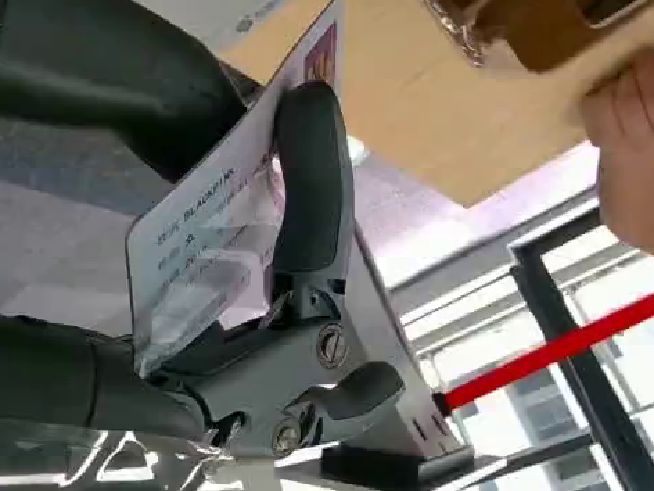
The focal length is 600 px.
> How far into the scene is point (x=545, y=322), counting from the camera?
3602mm
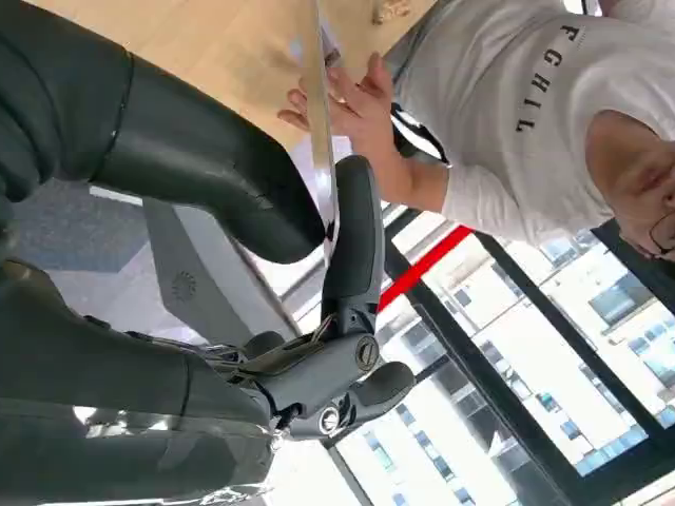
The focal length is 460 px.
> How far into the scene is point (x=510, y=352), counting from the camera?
3393mm
